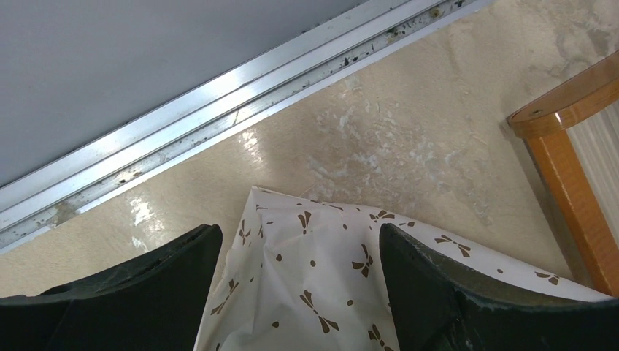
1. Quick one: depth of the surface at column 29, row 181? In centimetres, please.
20.2
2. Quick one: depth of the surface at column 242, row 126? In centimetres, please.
19.6
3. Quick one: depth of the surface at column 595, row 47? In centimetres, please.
19.9
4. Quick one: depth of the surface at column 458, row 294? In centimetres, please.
7.1
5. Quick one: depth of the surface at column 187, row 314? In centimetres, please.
11.0
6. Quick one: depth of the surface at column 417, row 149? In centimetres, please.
19.4
